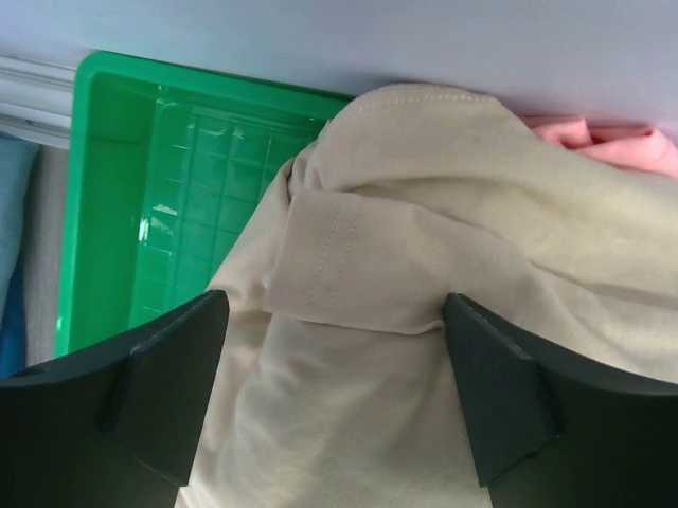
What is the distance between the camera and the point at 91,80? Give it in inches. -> 9.3 in
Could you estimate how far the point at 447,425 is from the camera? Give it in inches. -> 5.4 in
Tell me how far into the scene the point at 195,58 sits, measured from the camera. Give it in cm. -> 20.5 cm
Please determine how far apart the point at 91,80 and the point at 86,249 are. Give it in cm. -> 10.4 cm
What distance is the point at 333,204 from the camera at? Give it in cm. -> 14.5 cm
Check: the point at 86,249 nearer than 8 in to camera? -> no
